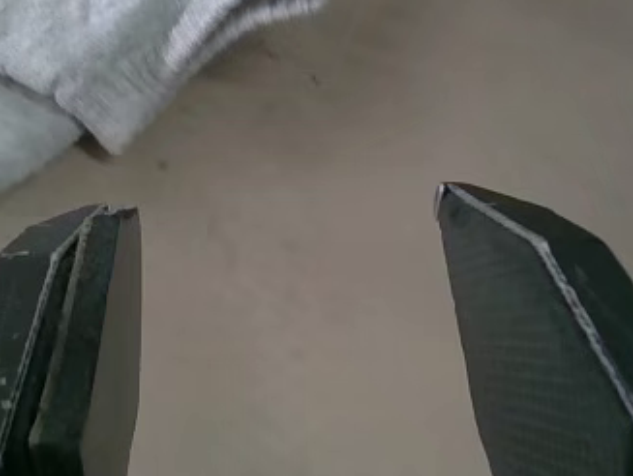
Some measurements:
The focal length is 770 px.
Estimate depth: the spot at pixel (386, 134). Answer in inches. Return JSON.
Answer:
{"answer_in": 7.8}
Estimate how far from the lens the spot at pixel (260, 316) is. Answer in inches. Return JSON.
Answer:
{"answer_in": 6.1}
How far away from the viewer does the spot at pixel (74, 357) sit? Answer in inches. Return JSON.
Answer:
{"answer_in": 2.5}
